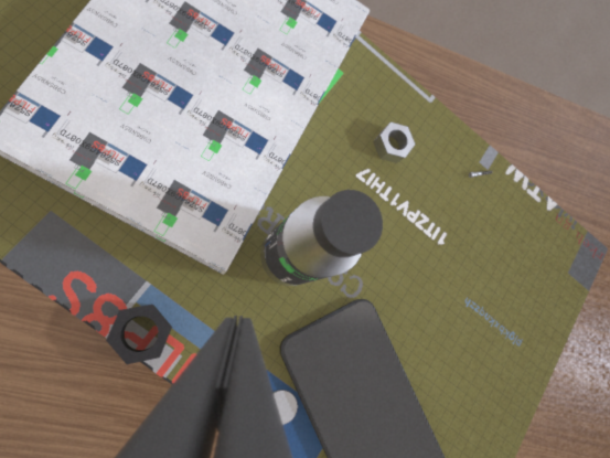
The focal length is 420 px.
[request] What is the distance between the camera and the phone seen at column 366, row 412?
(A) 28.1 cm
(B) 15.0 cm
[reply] A
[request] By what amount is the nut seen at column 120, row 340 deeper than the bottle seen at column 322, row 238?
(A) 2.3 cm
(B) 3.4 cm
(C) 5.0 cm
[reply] C
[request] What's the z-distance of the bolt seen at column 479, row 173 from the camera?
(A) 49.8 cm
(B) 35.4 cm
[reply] B
